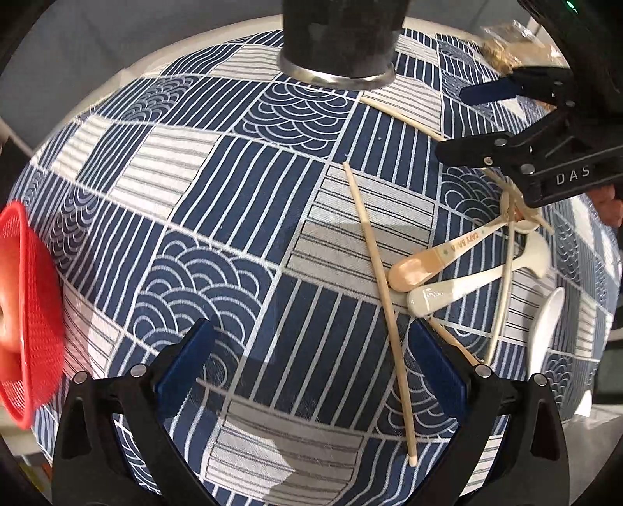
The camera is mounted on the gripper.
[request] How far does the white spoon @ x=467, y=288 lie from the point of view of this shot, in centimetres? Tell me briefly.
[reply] Roughly 12.1 cm.
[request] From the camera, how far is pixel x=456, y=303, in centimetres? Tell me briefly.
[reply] Maybe 12.1 cm.
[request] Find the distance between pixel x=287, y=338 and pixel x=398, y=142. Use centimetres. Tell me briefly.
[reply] Roughly 14.9 cm in a straight line.
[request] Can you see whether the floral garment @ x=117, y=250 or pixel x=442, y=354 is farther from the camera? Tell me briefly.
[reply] I can't tell, because I don't see any floral garment.
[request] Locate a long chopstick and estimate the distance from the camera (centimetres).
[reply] x=386, y=299, 11.8 cm
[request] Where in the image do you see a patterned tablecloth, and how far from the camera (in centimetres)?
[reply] x=234, y=218, 12.9 cm
